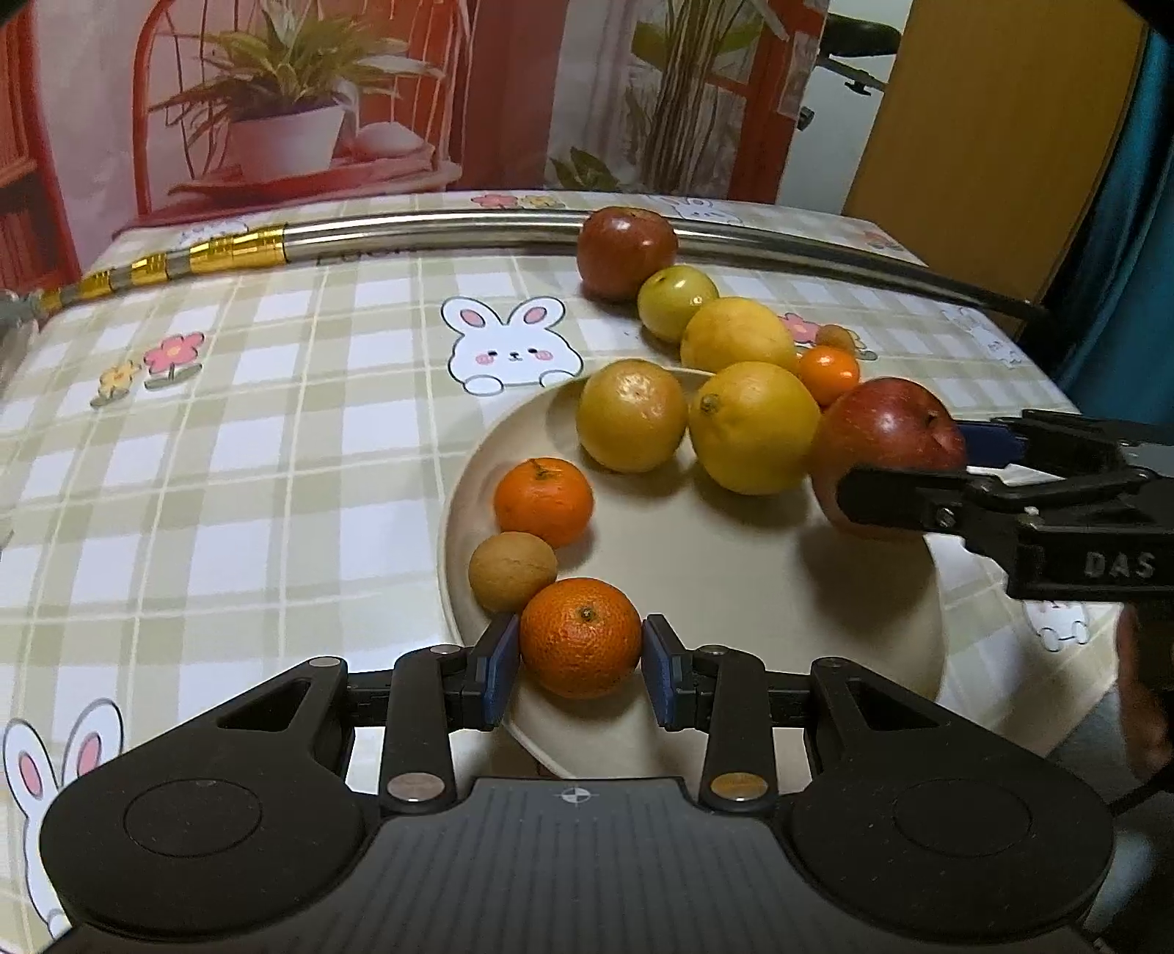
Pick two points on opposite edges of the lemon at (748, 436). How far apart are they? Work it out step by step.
Actual size ≈ 5.4 cm
Edges: (734, 492), (768, 363)
Size in the image = √((768 − 734)² + (492 − 363)²) = 133 px
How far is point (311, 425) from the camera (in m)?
0.235
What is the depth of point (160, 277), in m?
0.296
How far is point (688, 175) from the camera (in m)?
0.693
